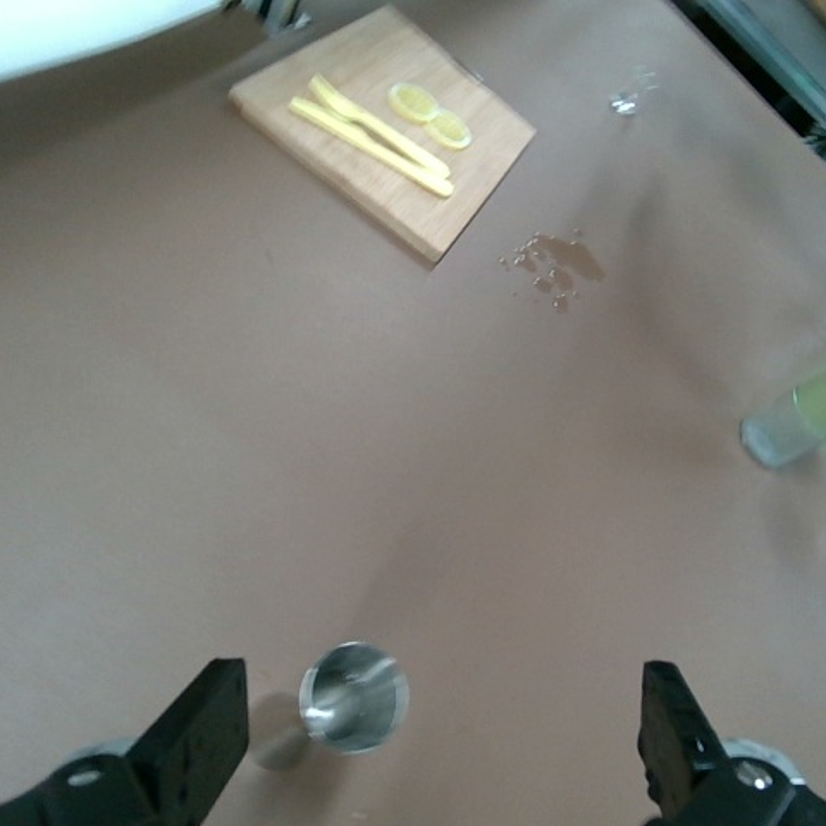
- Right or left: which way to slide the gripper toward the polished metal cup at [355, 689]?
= left
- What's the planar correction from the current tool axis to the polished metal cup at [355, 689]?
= left: 0.056 m; down: 0.083 m
